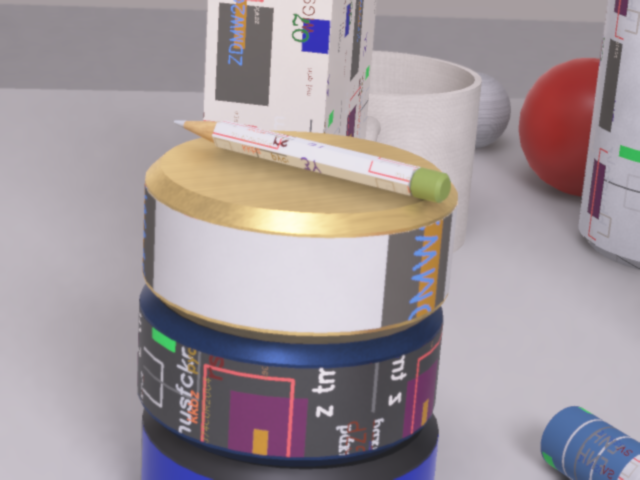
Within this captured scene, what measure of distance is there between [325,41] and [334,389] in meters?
0.133

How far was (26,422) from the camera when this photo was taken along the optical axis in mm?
469

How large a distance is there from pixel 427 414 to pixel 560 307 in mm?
211

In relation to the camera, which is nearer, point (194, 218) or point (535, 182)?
point (194, 218)

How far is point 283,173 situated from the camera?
38.7 centimetres

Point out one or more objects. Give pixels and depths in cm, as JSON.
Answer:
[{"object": "can", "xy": [293, 245], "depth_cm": 35.4}]

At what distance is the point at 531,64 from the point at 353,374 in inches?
166.79

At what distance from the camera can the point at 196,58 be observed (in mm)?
4282

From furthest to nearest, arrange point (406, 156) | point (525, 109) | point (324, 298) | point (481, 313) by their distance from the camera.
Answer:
point (525, 109) → point (481, 313) → point (406, 156) → point (324, 298)

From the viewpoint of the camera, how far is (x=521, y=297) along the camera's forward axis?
1.983 ft

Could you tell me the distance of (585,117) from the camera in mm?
707

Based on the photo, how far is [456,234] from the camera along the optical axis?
650mm

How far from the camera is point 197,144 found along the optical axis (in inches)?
16.05

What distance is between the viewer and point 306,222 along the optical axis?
0.355m

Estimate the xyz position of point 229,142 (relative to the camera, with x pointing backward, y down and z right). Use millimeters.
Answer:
(-400, -27, -25)

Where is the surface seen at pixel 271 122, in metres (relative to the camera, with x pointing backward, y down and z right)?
(-0.468, -0.038, -0.016)

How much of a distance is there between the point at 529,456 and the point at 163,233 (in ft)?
0.531

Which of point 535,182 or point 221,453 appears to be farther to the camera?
point 535,182
